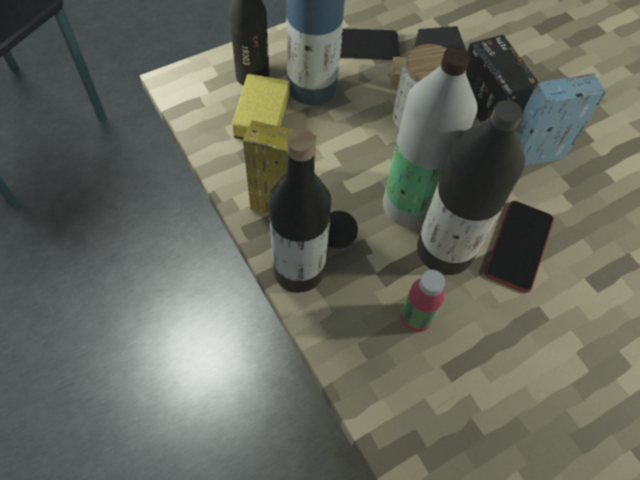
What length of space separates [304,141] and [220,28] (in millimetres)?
1693

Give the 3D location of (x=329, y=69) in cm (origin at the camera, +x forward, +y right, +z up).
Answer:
(99.6, 1.5, 27.8)

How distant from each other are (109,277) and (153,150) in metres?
0.442

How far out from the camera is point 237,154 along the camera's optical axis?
3.282ft

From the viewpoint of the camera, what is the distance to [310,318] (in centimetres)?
86.4

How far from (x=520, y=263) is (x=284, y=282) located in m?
0.353

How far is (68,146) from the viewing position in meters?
1.887

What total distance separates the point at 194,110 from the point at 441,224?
48.4 cm

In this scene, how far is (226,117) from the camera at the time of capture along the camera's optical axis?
3.405 ft

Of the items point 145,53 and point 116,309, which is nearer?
point 116,309

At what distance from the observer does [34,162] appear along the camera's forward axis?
1.853 meters

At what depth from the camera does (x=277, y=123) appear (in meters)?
0.989

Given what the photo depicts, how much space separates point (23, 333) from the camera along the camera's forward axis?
5.207 ft

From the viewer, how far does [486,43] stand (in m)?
1.009

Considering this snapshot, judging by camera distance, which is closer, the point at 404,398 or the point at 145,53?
the point at 404,398

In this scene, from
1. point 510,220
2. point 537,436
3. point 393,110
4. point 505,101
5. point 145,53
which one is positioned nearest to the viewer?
point 505,101

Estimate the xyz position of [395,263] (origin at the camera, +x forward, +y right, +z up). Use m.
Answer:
(0.913, 0.113, -0.035)

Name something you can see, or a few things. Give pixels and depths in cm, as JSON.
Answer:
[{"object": "box", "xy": [557, 116], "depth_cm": 90.8}]
